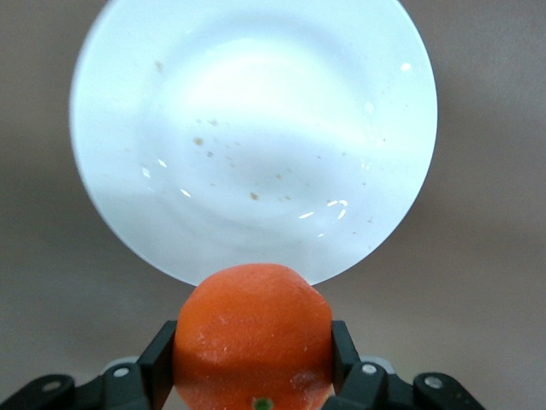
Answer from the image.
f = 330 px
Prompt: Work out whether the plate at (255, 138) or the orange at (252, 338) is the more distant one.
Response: the plate

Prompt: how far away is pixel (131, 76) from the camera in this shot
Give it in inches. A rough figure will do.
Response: 8 inches

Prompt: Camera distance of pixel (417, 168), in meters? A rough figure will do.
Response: 0.23 meters

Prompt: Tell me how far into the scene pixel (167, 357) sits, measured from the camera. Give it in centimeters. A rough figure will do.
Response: 13 centimeters

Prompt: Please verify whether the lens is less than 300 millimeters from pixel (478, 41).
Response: yes

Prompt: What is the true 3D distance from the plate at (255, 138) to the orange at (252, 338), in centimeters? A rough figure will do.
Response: 14 centimeters

